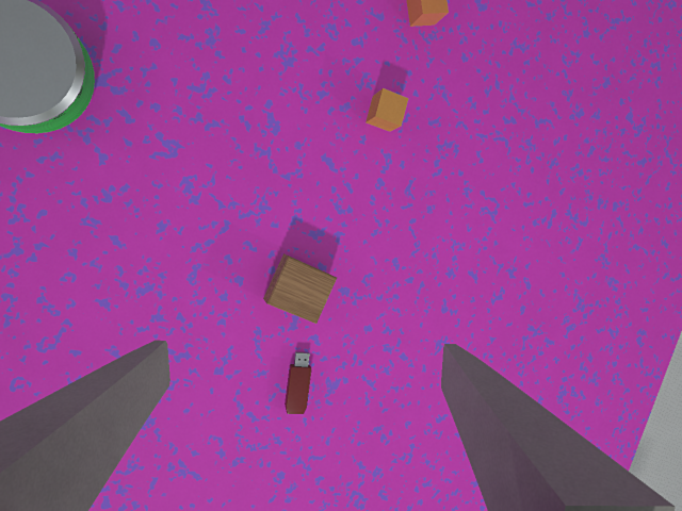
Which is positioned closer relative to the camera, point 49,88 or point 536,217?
point 49,88

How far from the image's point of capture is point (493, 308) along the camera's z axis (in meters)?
0.437

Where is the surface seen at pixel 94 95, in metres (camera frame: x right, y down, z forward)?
(-0.184, -0.120, 0.323)

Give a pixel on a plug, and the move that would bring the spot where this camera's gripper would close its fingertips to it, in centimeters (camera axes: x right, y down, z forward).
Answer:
(298, 384), offset (-2.5, 7.8, 23.7)

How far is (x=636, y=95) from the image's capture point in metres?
0.469

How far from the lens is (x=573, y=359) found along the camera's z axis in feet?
1.546

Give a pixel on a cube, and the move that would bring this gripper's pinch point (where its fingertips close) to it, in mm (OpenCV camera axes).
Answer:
(426, 12), offset (84, -241, 228)

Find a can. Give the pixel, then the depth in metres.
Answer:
(41, 69), 0.283 metres

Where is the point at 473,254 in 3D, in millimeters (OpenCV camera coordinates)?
(130, -1, 426)

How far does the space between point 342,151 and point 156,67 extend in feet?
0.527

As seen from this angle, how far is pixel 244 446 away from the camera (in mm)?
375

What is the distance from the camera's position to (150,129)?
336mm

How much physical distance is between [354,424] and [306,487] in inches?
2.75

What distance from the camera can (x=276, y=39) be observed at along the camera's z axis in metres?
0.358

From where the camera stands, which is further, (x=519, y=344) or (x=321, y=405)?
(x=519, y=344)

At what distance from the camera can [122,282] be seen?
13.31 inches

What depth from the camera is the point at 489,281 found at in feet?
1.422

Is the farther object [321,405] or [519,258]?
[519,258]

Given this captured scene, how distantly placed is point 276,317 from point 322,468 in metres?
0.149

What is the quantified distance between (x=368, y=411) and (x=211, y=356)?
154mm

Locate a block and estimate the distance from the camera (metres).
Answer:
[299, 289], 0.352 metres
